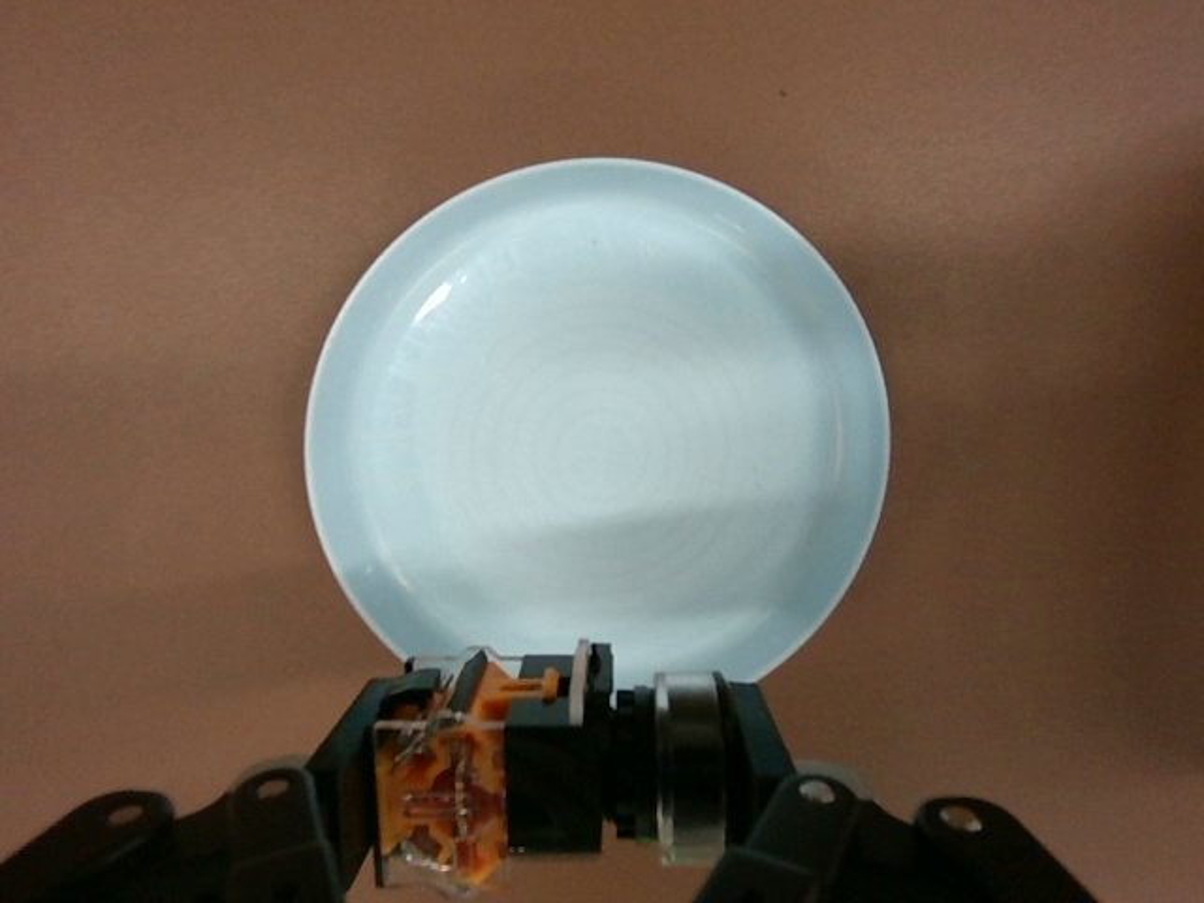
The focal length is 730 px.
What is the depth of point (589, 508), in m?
0.251
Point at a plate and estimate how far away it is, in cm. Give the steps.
Position in the image: (595, 422)
Edges: (315, 382), (886, 454)
Size in the image = √((886 − 315)² + (454 − 382)²) = 576 px
True size ≈ 18.2 cm
Distance from the camera = focal length × true size / size in the image = 730 × 18.2 / 576 = 23.1 cm
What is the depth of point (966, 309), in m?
0.250
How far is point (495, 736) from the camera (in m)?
0.126
